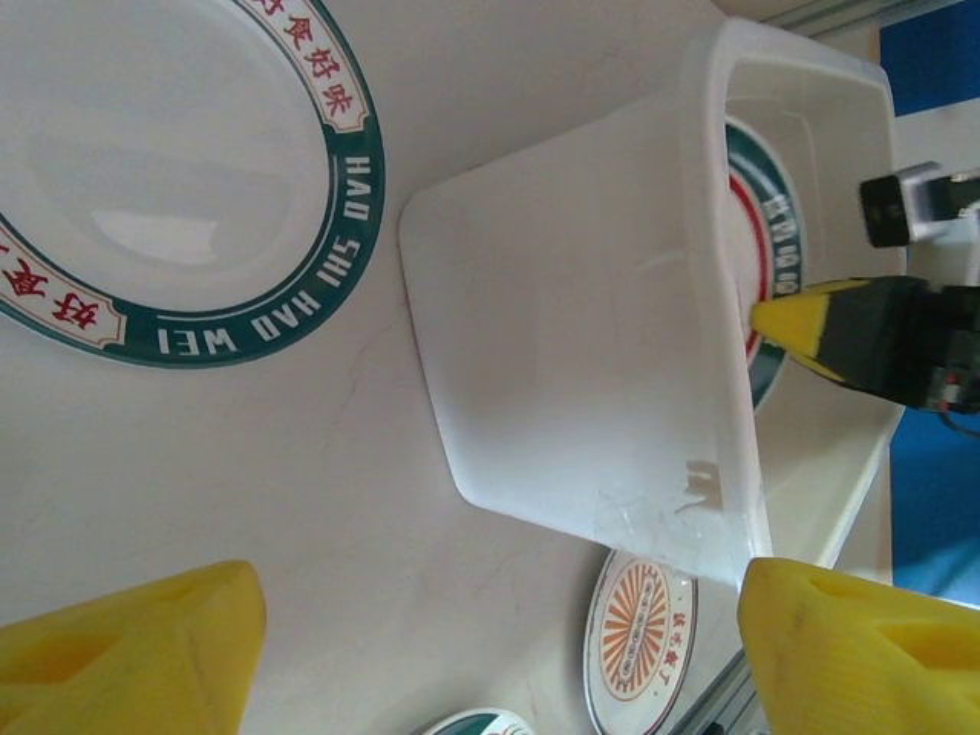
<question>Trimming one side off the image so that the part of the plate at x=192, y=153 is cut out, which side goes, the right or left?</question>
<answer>left</answer>
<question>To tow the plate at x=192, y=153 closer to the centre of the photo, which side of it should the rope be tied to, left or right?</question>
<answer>right</answer>
